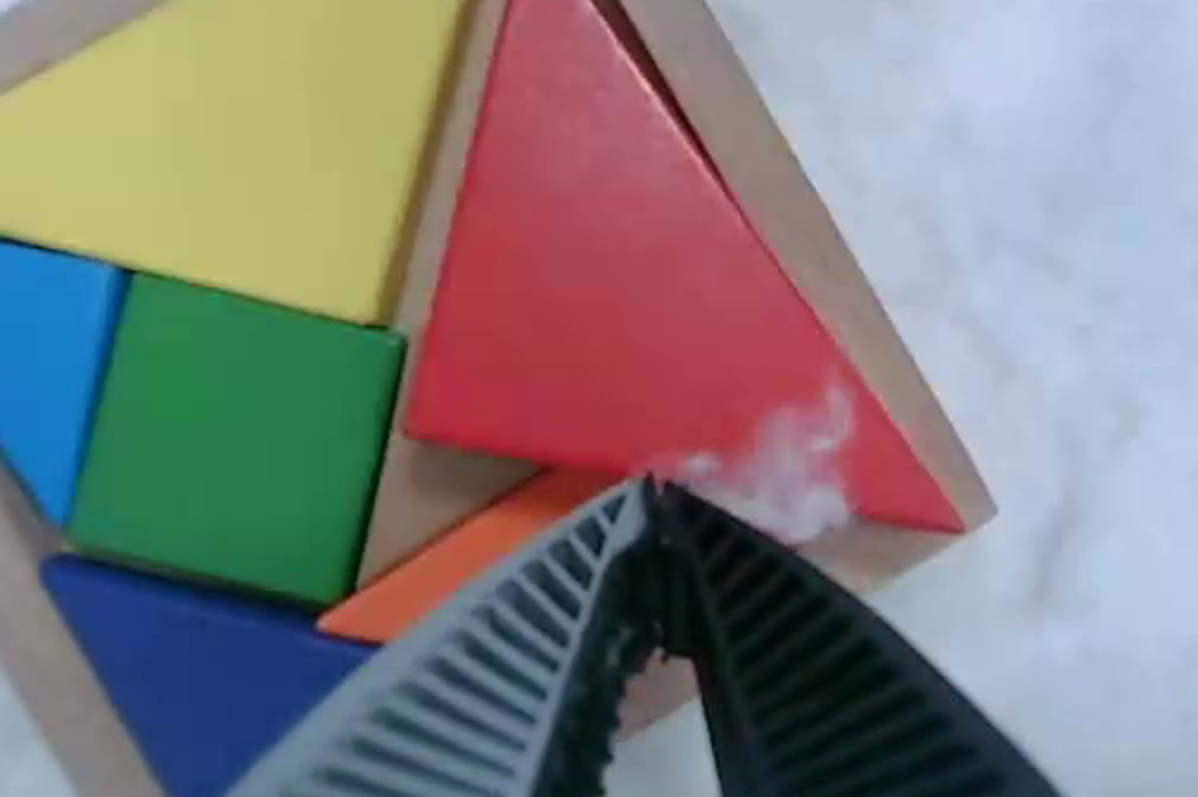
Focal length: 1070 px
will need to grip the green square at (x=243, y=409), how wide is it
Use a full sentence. The span of the green square at (x=243, y=409) from edge to edge is 4 cm.
